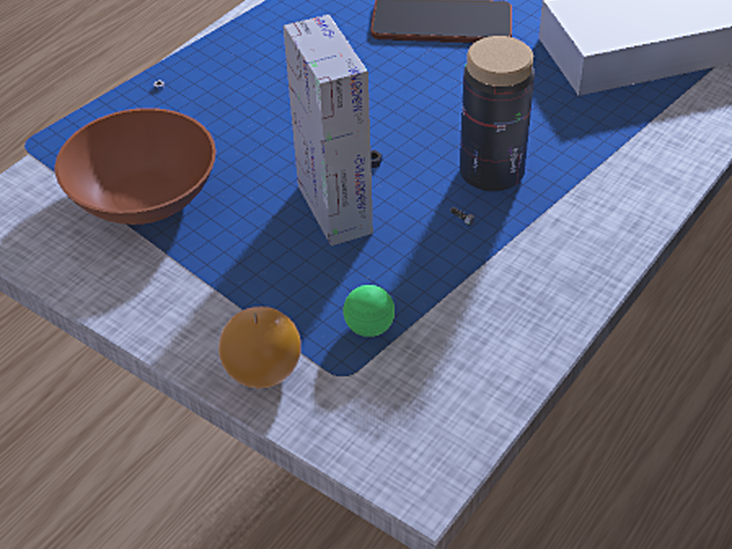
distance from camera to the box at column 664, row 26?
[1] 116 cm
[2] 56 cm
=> [1]
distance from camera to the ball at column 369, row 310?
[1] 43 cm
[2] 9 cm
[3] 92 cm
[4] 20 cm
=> [3]
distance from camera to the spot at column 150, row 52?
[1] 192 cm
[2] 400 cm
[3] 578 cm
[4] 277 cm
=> [4]
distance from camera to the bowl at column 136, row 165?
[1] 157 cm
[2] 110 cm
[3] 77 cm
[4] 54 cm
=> [2]
